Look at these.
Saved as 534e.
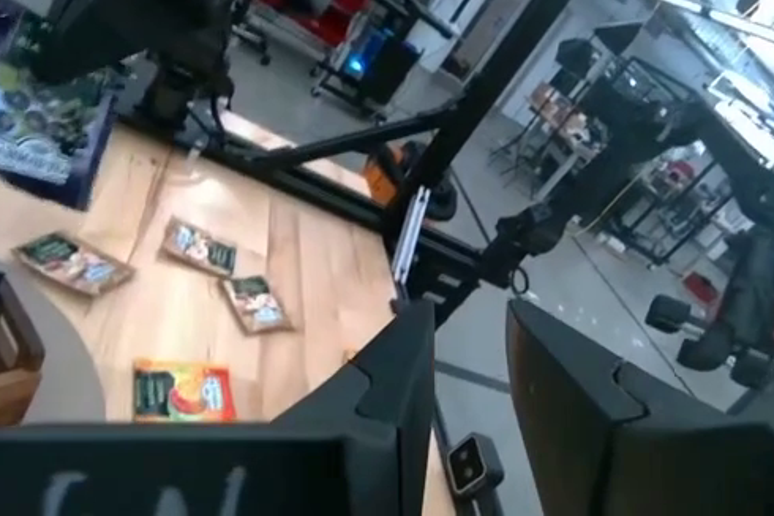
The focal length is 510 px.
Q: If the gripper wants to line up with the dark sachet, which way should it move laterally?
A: left
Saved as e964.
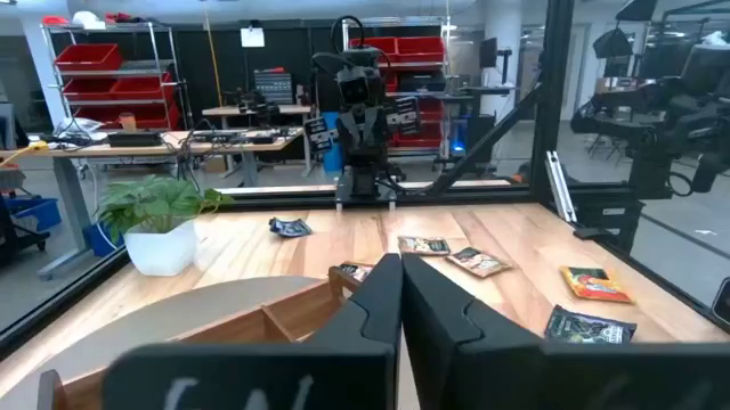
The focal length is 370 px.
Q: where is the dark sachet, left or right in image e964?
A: right
